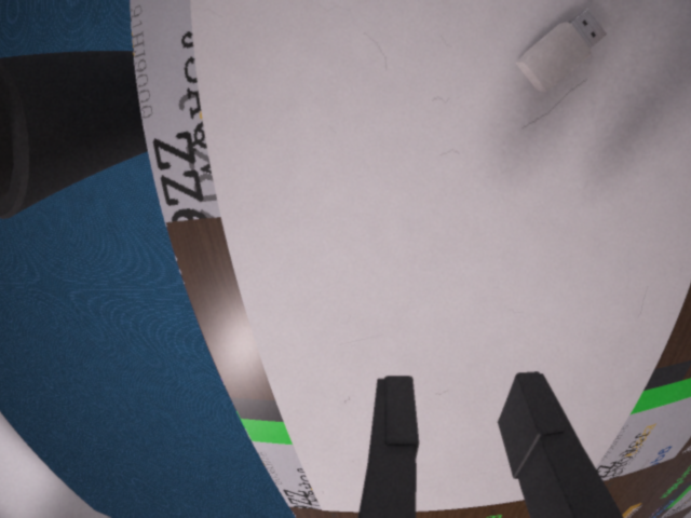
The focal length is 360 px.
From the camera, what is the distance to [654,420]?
194 millimetres

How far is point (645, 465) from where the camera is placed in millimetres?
228

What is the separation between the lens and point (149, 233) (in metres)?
1.227

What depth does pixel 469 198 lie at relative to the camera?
0.133 m

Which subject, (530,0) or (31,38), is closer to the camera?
(530,0)

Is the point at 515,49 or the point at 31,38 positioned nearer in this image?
the point at 515,49

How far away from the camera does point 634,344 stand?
6.20 inches

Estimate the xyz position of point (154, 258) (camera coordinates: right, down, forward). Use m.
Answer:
(-0.740, -0.002, 1.275)

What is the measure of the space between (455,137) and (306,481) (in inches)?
10.48

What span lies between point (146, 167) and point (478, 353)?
1.264 metres

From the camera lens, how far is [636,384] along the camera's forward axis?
0.172 m

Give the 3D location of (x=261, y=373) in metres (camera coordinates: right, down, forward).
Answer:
(-0.048, 0.064, 0.193)

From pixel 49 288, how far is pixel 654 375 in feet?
7.148

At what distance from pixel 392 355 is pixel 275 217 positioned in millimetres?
87

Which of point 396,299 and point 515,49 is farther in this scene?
point 396,299

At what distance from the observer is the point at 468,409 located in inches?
7.41

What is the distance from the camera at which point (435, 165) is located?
12.9 cm
